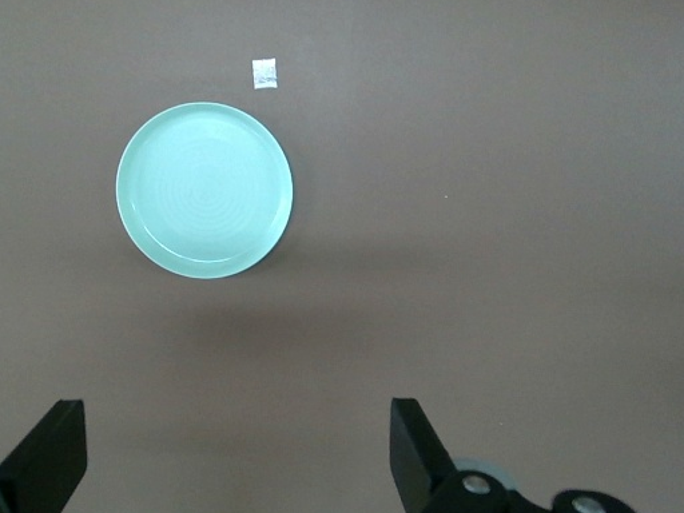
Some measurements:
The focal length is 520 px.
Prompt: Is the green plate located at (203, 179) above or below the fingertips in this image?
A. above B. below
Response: A

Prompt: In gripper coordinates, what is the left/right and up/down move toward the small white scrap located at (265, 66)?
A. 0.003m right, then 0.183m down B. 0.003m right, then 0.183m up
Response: B

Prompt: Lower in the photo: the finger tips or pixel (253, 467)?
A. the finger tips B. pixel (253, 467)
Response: B

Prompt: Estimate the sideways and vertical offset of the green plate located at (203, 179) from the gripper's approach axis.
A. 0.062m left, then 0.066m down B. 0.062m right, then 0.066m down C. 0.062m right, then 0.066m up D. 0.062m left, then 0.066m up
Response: D

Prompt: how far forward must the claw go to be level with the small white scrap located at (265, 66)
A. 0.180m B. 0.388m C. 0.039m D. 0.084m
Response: B

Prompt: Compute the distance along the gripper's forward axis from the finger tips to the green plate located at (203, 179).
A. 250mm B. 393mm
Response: B

